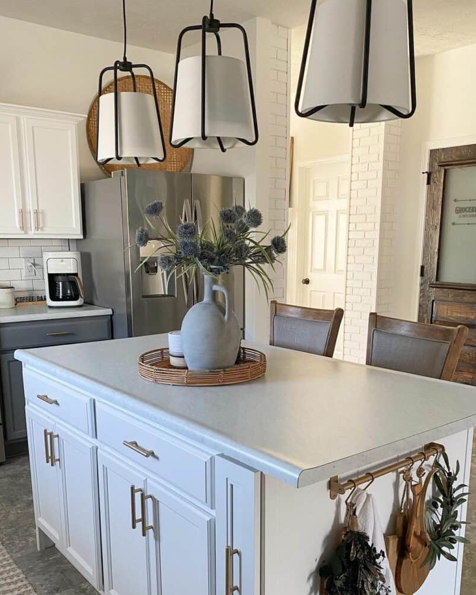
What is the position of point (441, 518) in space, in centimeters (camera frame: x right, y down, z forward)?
(60, 65, 148)

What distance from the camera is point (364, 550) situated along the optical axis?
1.23m

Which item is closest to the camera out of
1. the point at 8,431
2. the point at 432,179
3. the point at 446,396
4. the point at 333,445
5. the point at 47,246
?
the point at 333,445

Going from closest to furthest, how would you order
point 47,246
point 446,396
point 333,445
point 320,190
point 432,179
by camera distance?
point 333,445, point 446,396, point 47,246, point 432,179, point 320,190

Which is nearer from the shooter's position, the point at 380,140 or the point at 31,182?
the point at 31,182

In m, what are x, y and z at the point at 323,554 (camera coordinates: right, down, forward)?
(0.21, 0.64, 1.26)

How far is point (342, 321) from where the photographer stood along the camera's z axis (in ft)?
16.5

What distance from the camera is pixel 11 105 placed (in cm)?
321

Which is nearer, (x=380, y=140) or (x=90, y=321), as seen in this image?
(x=90, y=321)

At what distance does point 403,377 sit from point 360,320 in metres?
3.20

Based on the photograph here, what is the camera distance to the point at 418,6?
11.0 feet

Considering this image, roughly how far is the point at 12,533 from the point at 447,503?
6.51 feet

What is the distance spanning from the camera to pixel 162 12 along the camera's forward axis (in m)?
3.41

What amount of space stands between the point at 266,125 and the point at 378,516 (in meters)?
3.06

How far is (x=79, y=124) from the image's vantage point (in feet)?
12.9

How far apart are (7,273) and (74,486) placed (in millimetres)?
2224

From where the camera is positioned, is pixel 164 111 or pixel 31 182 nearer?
pixel 31 182

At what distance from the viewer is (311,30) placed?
1209 mm

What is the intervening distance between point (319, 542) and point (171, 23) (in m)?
3.57

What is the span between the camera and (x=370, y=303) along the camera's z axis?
474 cm

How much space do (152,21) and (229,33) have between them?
1.94 feet

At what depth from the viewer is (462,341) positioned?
1715 mm

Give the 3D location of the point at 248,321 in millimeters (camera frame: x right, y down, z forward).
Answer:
(82, 182, 3855)
